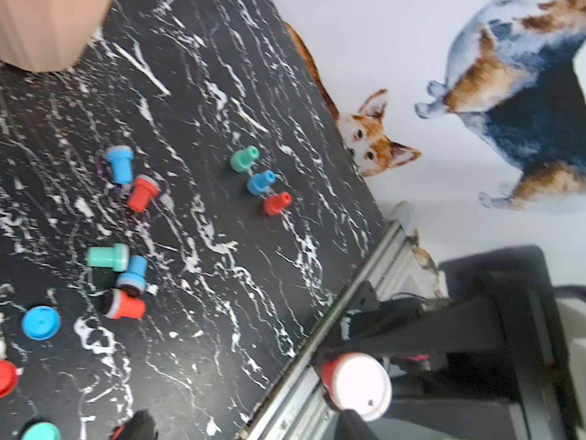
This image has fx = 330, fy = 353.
Prompt: In the image from the wrist camera, what shift lines the gripper up on the beige pot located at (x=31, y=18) (meters)? No need to be exact. Digits only. Count left and up as positive.
Response: (+0.17, +0.12)

Prompt: Depth reading at the beige pot (meters)? No need to be exact. Digits only.
Response: 0.26

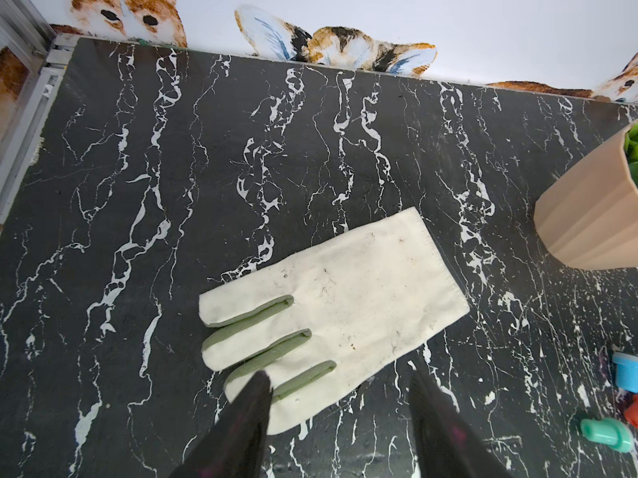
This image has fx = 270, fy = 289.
Prompt: Depth reading at the white glove (meters)? No need to be exact. Digits only.
Response: 0.26

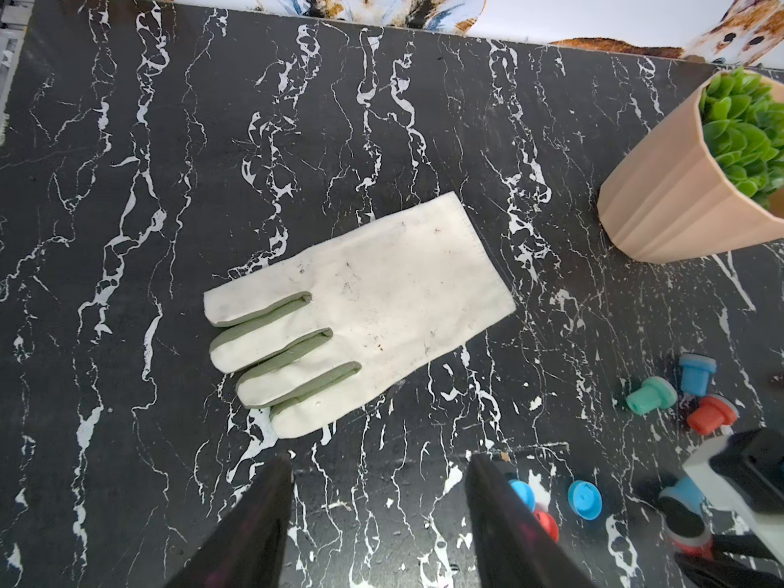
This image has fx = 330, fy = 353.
Prompt: Depth reading at the glove (meters)? No need to be exact. Digits only.
Response: 0.29

